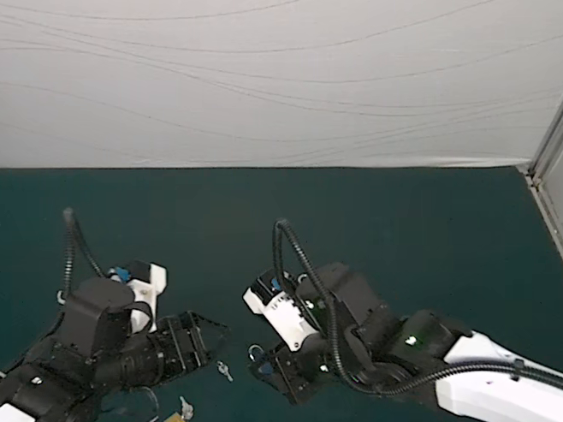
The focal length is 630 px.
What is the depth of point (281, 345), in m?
0.719
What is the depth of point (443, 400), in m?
0.562
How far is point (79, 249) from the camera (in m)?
0.722
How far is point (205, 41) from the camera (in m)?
1.046
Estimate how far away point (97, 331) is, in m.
0.598
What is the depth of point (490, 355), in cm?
55.7
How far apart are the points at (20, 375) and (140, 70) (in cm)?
65.9
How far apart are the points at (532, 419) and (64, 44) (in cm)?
88.2
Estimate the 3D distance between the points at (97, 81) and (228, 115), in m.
0.246
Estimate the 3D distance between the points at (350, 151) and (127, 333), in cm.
76.3
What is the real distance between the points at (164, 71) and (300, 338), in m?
0.588
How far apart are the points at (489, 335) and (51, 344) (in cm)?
41.4
